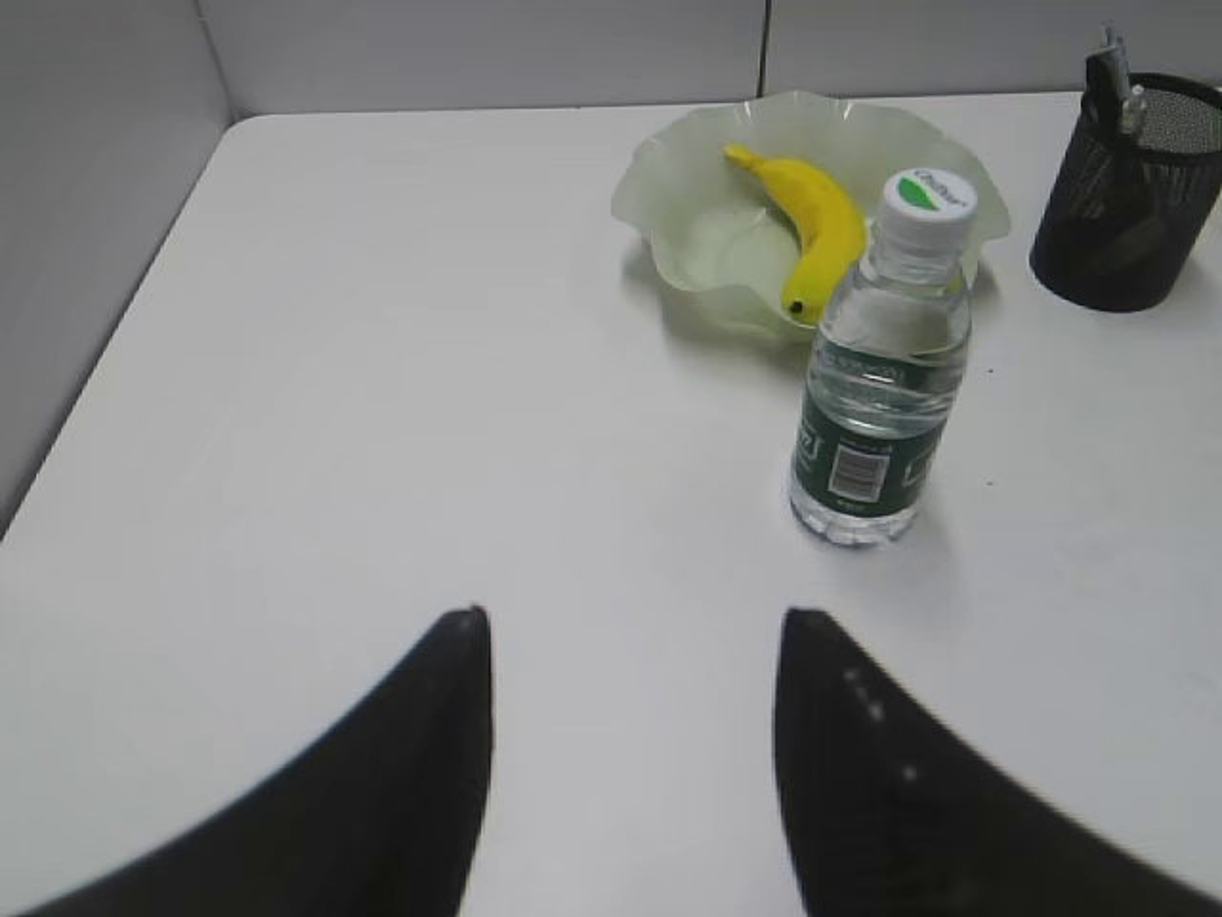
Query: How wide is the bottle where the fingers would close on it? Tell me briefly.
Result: To fit around the bottle, the fingers should spread 5.5 centimeters.
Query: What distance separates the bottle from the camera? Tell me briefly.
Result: Seen from the camera, the bottle lies at a depth of 34.5 centimeters.
